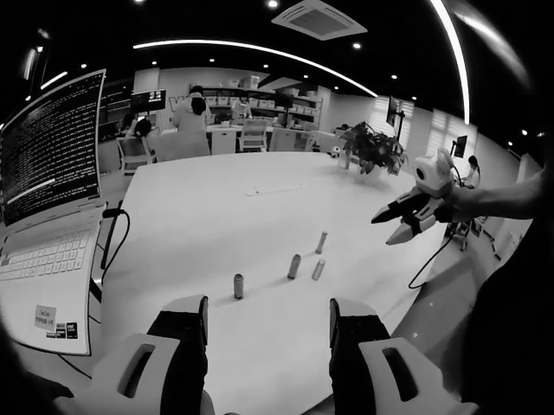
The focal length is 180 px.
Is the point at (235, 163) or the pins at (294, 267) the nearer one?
pins at (294, 267)
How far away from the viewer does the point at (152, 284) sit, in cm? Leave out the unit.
27.5
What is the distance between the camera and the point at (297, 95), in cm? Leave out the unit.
533.0
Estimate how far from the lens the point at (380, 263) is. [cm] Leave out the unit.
39.1
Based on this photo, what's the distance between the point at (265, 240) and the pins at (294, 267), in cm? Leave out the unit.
13.0
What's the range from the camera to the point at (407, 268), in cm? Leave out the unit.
37.4
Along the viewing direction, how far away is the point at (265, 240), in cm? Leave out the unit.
43.3
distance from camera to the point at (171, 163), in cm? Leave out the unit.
92.0
